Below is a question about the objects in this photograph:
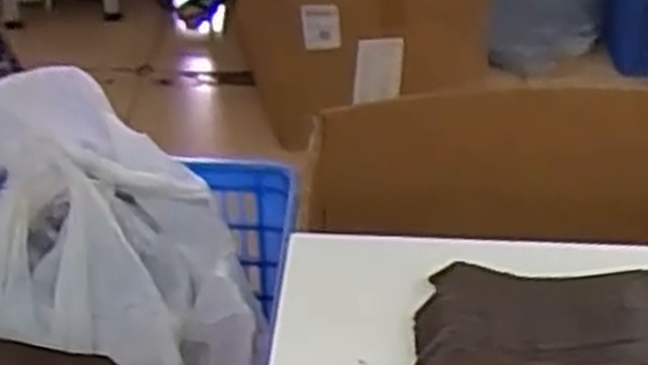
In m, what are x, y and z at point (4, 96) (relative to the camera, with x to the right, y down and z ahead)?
(-0.315, -0.085, 0.993)

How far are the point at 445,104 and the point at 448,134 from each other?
0.135ft

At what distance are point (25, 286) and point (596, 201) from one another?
2.188ft

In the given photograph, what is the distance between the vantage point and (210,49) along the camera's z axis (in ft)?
8.864

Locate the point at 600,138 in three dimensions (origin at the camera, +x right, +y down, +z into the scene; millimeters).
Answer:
(329, -52, 1159)

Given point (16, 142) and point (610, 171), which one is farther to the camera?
point (610, 171)

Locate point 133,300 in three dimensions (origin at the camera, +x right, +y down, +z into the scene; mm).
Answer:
(-176, 109, 923)

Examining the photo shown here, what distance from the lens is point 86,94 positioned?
1.043m

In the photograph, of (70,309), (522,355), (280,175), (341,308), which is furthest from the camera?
(280,175)

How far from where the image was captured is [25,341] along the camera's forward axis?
894mm

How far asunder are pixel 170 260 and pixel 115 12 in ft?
5.954

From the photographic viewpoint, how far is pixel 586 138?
1162mm

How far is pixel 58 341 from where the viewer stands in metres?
0.899

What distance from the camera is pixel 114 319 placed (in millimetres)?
917

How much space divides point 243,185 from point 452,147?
0.254 meters

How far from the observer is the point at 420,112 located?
113.4 cm

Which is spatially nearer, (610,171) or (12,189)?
(12,189)

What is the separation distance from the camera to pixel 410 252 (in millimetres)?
657

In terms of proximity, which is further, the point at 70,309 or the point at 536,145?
the point at 536,145

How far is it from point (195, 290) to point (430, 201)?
34.6cm

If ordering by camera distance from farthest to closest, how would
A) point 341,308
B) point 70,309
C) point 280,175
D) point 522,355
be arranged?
point 280,175 > point 70,309 > point 341,308 > point 522,355

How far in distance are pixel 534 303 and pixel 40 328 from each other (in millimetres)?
492

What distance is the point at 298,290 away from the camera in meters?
0.640
